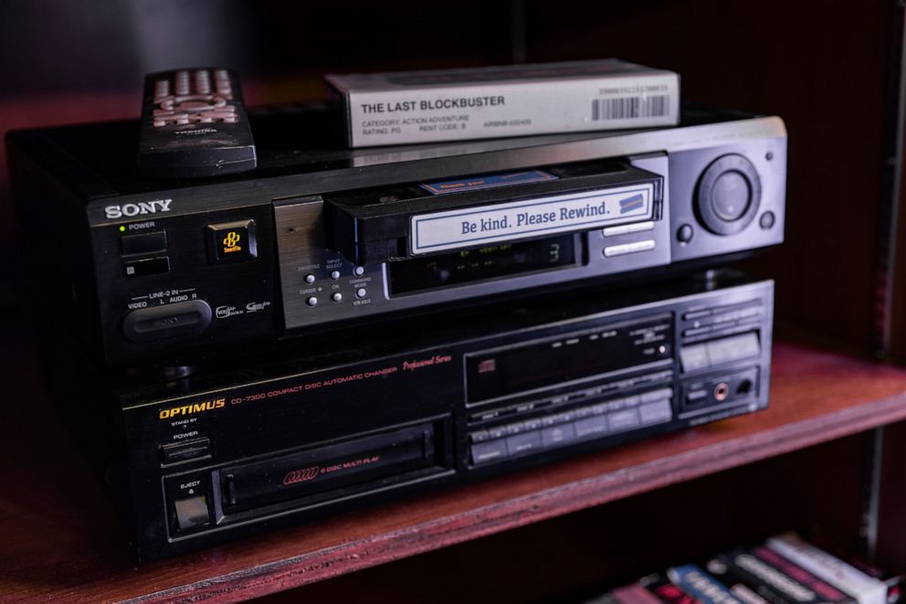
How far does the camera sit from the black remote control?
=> 0.863 meters
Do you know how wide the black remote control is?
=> 0.064 meters
